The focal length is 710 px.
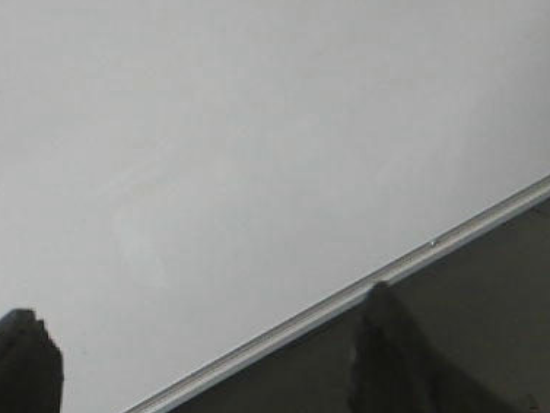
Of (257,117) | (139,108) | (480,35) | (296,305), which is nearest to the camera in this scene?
(139,108)

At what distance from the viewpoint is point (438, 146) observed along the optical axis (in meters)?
0.483

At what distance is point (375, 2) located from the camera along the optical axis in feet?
1.367

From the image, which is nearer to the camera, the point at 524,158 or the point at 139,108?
the point at 139,108

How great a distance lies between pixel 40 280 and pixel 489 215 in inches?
12.38

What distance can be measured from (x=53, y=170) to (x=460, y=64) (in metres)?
0.258

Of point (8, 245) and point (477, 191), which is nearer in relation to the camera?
point (8, 245)

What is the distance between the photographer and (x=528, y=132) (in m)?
0.509

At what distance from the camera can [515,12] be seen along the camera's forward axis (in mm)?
459

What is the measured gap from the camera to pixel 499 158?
1.673 ft

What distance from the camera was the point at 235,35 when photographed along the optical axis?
0.390 m

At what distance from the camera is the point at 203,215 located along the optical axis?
431 mm

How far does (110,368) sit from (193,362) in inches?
2.26

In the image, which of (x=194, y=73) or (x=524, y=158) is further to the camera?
(x=524, y=158)

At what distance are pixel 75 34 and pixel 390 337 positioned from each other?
29.4cm

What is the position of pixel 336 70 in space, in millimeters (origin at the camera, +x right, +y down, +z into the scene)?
(36, -80, 426)

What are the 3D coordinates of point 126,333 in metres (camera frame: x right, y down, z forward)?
(-0.093, 0.080, 0.444)

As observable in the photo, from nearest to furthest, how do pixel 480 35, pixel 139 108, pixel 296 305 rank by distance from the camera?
pixel 139 108, pixel 480 35, pixel 296 305

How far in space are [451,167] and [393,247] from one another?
67mm

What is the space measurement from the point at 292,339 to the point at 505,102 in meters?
0.212

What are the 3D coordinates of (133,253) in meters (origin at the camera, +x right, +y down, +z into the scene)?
(-0.084, 0.028, 0.421)

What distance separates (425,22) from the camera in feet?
1.431

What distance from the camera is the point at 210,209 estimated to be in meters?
0.431
